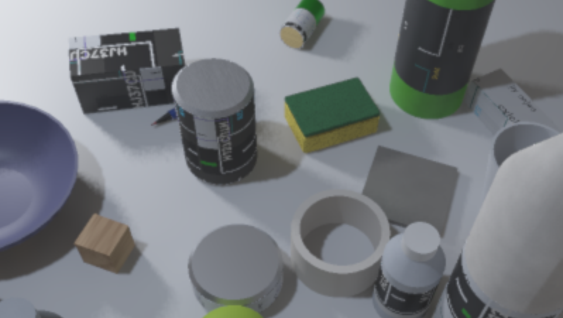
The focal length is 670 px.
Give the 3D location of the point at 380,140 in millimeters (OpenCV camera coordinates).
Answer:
(110, -20, 741)

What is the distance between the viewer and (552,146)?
381 millimetres

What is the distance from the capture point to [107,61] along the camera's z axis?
0.73 metres

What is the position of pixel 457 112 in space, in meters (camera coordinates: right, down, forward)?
(0.204, -0.054, 0.768)

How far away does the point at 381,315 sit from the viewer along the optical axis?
606 millimetres

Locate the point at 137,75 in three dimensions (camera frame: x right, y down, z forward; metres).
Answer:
(-0.146, -0.084, 0.728)

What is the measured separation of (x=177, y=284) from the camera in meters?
0.63

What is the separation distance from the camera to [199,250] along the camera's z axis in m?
0.61

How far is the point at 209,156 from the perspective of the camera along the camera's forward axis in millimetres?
661

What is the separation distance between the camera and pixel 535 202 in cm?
38.2

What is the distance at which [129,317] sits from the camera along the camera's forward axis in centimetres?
61.1

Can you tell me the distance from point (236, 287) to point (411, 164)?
241 mm

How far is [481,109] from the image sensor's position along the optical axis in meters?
0.75
